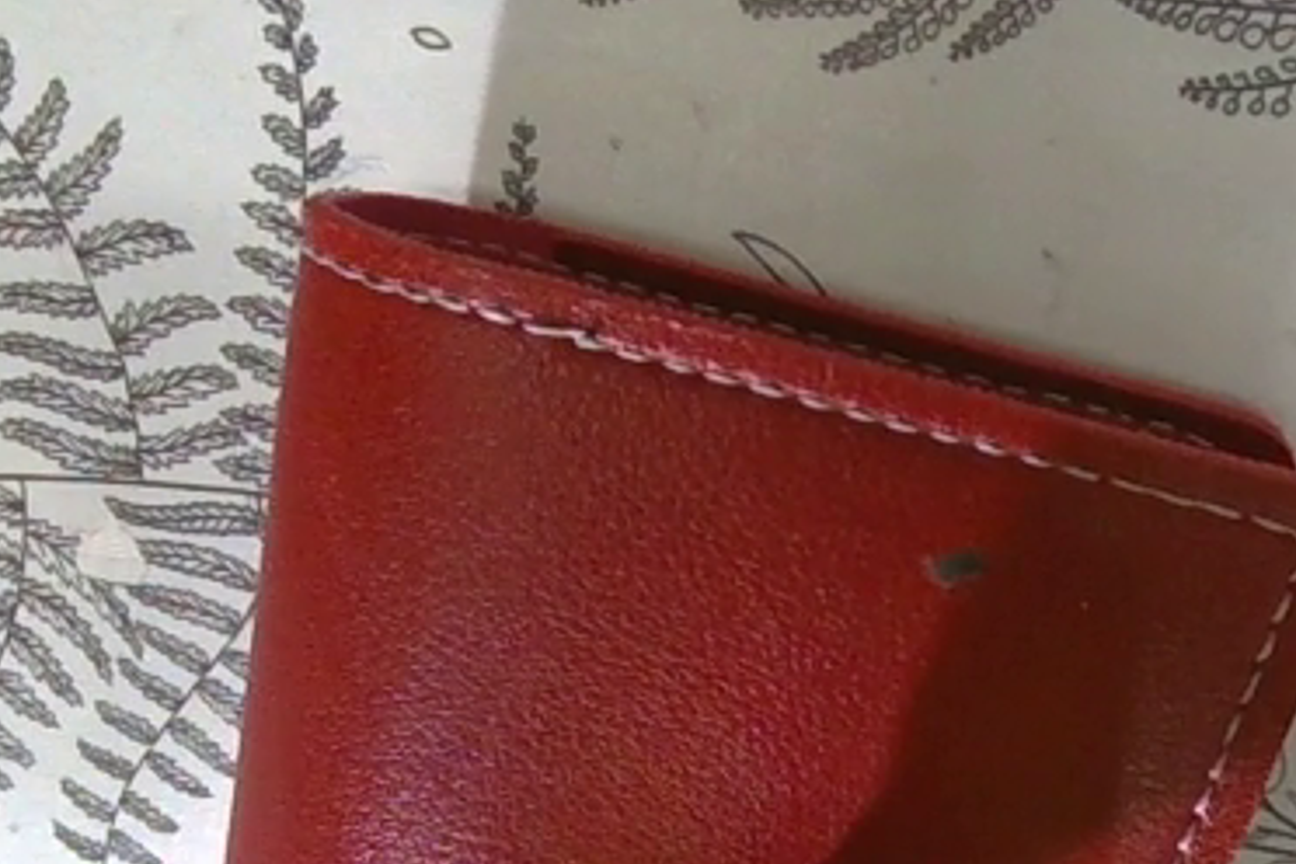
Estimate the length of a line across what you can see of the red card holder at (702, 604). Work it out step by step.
Physical span ~ 7.3 cm
Edge pixels: (247, 705), (1243, 827)
Span in pixels = sqrt((1243 - 247)**2 + (827 - 705)**2) = 1003 px
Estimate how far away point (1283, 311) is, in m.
0.096
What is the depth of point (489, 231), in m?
0.105
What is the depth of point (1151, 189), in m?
0.097
